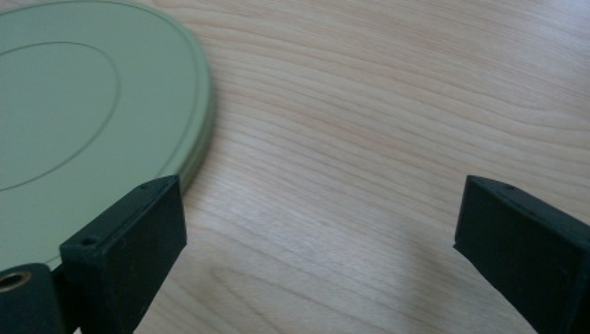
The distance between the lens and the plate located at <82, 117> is 12.5 centimeters.
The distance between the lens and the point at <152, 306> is 10.3 centimeters.
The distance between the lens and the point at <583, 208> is 11.7 centimeters.
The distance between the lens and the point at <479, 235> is 7.9 centimeters.
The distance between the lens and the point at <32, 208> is 10.7 centimeters.
